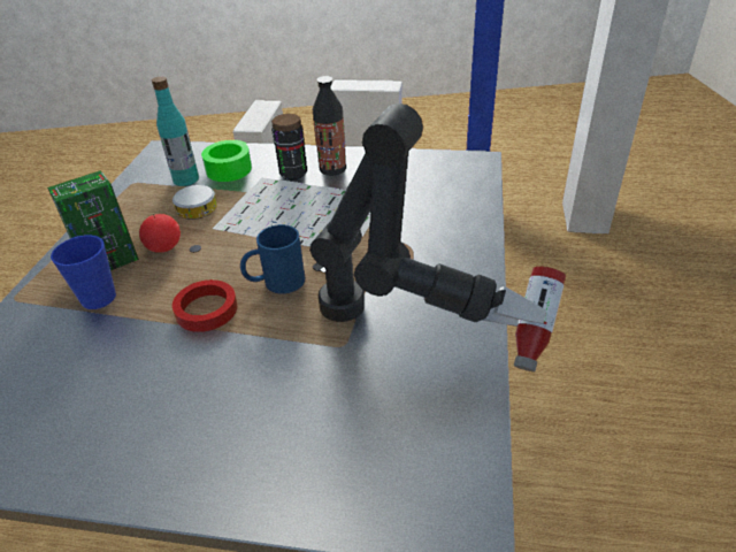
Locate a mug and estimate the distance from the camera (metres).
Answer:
[277,261], 0.977 metres

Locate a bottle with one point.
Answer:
(538, 332)

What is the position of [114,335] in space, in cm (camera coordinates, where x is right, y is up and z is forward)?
(-41.1, -9.6, 96.2)

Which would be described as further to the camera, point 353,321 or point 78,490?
point 353,321

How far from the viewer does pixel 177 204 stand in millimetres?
1199

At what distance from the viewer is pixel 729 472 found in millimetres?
1654

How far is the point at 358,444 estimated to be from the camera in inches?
30.74

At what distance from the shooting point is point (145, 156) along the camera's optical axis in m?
1.44

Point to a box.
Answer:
(94, 215)

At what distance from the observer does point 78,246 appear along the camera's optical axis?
1.00 m

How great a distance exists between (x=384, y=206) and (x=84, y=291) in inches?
21.57

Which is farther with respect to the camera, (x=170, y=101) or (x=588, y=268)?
(x=588, y=268)

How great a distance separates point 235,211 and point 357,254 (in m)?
0.30

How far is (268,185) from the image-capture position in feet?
4.28

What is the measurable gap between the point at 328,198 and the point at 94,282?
491mm

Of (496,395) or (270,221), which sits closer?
(496,395)

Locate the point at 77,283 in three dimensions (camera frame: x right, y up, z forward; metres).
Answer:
(-0.472, -0.012, 0.965)

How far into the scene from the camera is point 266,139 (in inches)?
93.03

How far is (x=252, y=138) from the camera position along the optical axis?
2.33 metres

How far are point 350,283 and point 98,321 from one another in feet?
1.41
